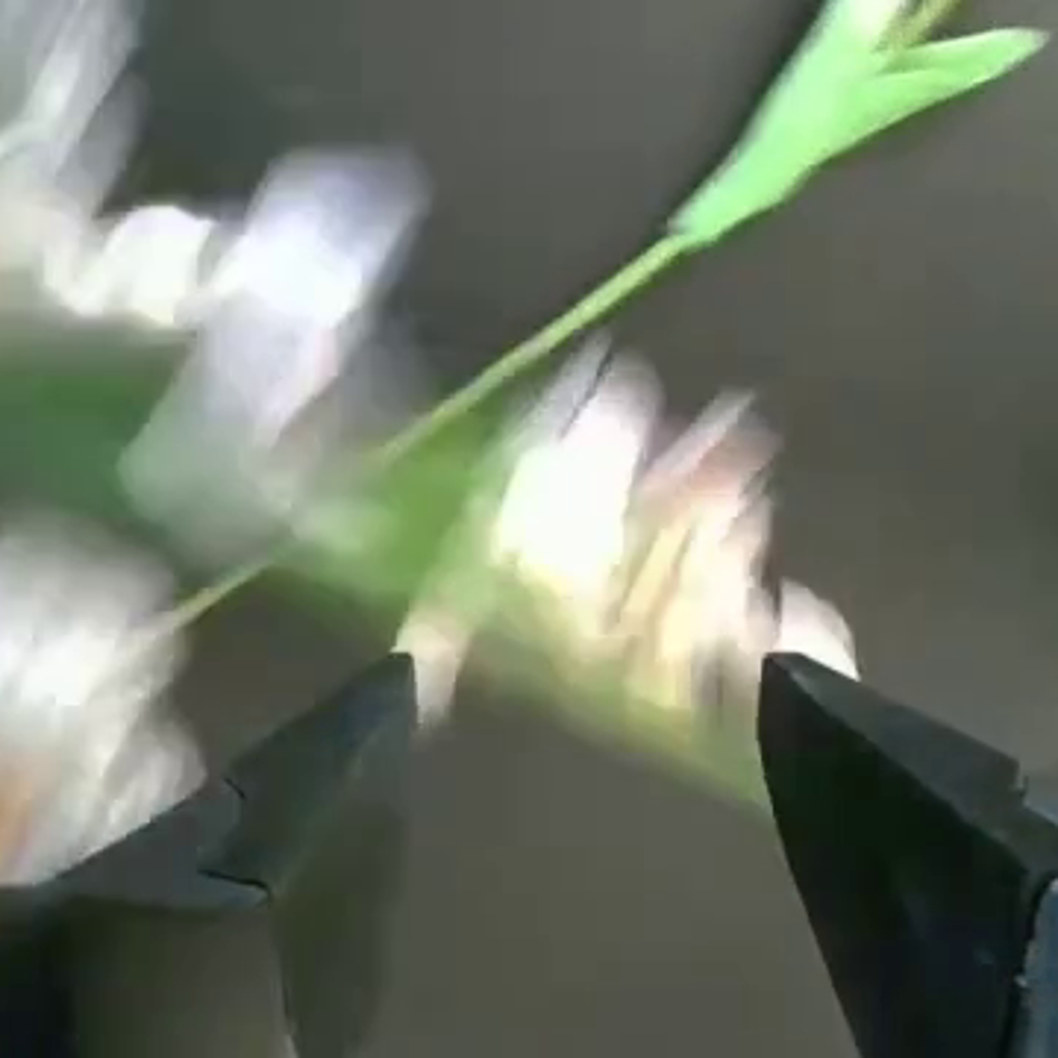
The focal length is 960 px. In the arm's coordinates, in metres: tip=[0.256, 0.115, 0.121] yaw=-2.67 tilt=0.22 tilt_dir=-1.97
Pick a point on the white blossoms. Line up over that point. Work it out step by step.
White blossoms: pixel (7, 648)
Where the gripper would land: (478, 490)
Gap right in the picture ≈ -0.111 m
Gap up in the picture ≈ -0.033 m
Picture right, in the arm's axes = (cos(yaw), sin(yaw)) = (cos(-2.67), sin(-2.67)) = (-0.891, -0.454)
Picture up, in the arm's axes = (-sin(yaw), cos(yaw)) = (0.454, -0.891)
Move = gap right · picture right + gap up · picture up = -0.111 · (-0.891, -0.454) + (-0.033) · (0.454, -0.891) = (0.084, 0.080) m
Target = tip + move = (0.256, 0.115) + (0.084, 0.080) = (0.340, 0.195) m
Length of the move = √(0.084² + 0.080²) = 0.116 m
Lined up before moving (within 0.02 m)? 0.116 ≥ 0.02, so no
